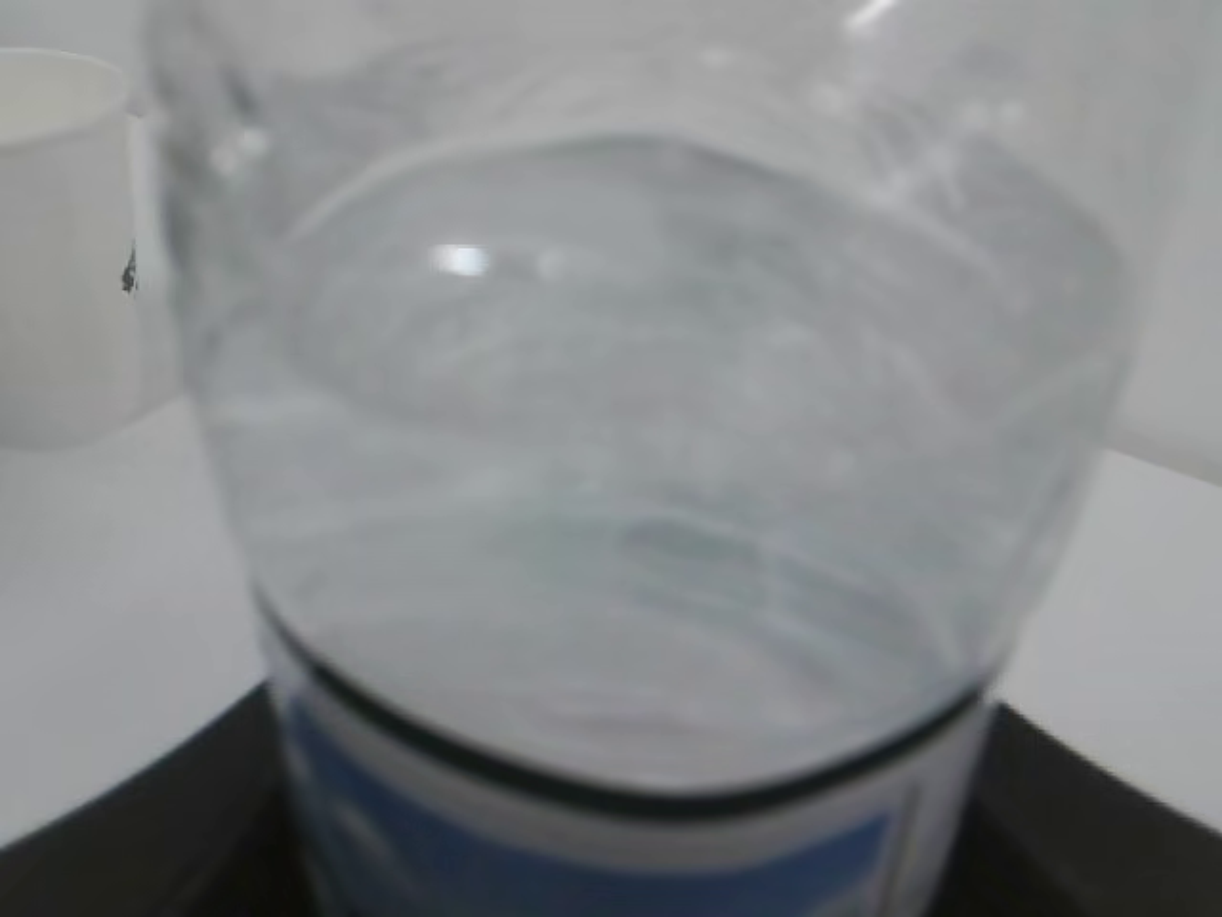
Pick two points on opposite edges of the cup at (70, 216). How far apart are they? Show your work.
True size ≈ 13.3 cm
Edge pixels: (70, 54), (70, 446)
Size in pixels = 446 - 54 = 392 px
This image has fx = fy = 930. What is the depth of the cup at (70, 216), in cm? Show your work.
Distance from the camera = focal length · true size / size in pixels = 930 · 13.3 / 392 = 31.6 cm
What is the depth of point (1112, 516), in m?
0.36
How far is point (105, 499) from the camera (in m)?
0.32
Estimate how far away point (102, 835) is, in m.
0.07
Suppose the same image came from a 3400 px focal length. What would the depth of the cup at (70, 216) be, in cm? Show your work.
Distance from the camera = focal length · true size / size in pixels = 3400 · 13.3 / 392 = 115.4 cm
